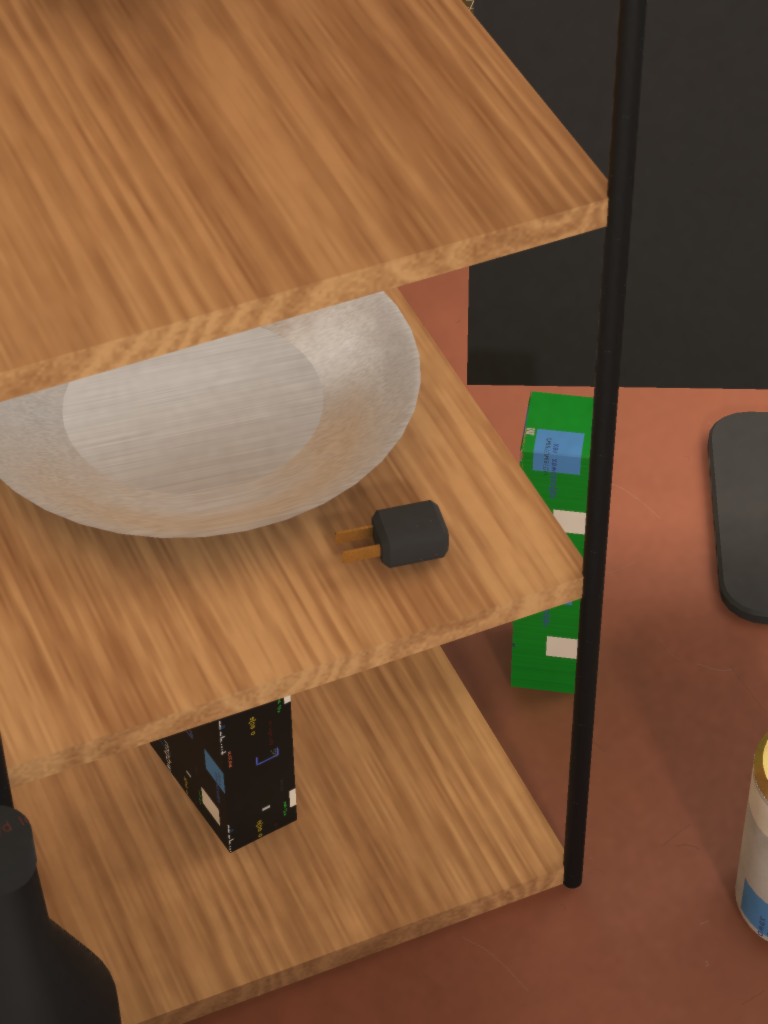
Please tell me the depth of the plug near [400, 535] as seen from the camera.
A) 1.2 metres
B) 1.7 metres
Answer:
A
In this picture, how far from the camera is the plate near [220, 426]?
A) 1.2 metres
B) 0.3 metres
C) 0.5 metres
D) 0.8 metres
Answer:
A
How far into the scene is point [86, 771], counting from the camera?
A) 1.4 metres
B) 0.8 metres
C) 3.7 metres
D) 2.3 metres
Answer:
A
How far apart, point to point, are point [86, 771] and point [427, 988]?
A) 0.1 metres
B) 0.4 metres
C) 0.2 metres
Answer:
C
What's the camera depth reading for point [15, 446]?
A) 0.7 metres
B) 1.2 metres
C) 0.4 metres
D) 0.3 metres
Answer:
B
